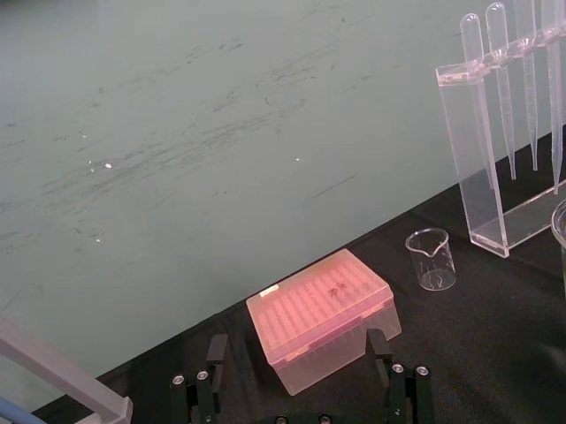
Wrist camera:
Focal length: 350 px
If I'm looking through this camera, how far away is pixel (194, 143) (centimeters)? 60.4
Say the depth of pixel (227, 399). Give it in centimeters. 32.2
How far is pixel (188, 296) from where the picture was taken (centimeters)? 68.8
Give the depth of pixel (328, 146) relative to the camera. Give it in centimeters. 68.1
